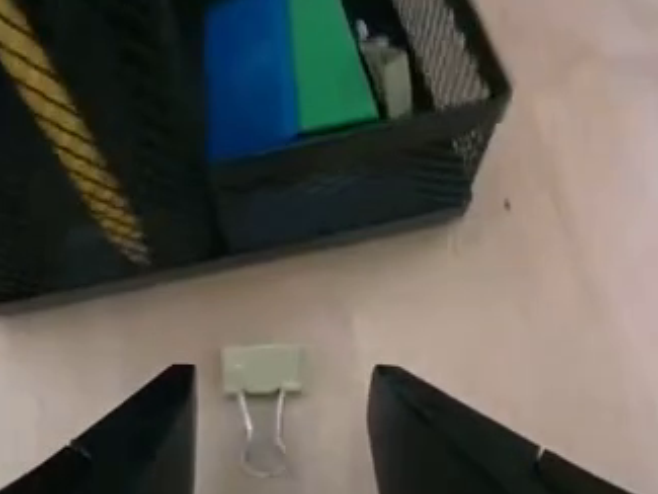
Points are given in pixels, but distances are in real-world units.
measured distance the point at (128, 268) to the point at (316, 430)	5 cm
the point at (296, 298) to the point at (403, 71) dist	6 cm
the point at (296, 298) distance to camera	14 cm
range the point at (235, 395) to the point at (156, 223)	4 cm
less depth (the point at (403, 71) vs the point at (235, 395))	the point at (235, 395)
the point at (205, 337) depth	13 cm
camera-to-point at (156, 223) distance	12 cm
